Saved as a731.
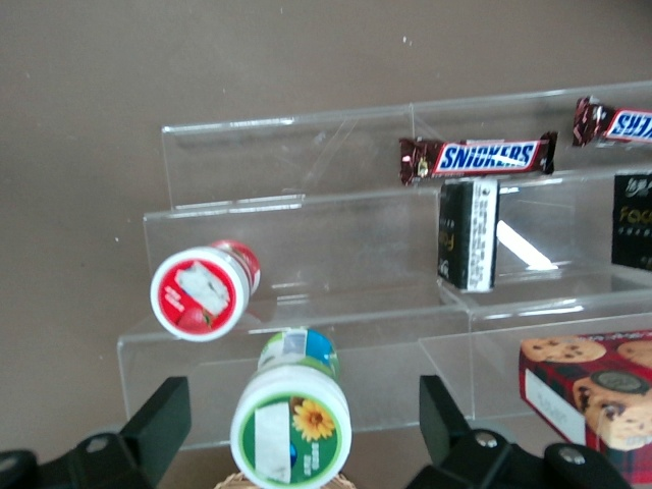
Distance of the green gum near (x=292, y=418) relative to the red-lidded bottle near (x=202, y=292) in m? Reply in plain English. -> Around 0.093m.
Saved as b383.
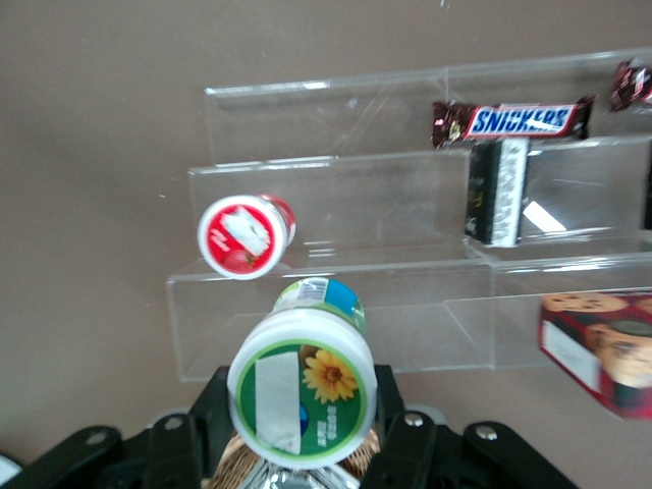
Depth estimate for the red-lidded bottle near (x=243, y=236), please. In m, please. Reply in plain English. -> 0.251m or so.
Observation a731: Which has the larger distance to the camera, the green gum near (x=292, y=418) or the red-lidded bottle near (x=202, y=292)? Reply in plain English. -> The red-lidded bottle lies farther out.
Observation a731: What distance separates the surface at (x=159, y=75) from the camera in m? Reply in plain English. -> Around 0.380m.
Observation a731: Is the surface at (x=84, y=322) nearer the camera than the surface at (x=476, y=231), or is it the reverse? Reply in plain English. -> The surface at (x=476, y=231), it seems.
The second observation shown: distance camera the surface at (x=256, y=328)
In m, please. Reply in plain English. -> I'd estimate 0.147m.
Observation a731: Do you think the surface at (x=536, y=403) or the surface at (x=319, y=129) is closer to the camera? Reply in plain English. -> The surface at (x=536, y=403) is the nearer one.
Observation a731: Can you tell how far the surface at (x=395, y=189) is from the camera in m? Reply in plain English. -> Approximately 0.397m.
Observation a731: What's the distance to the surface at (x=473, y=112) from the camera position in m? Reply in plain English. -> The surface at (x=473, y=112) sits about 0.393m away.
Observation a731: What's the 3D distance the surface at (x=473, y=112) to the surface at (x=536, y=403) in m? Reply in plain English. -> Just about 0.278m.
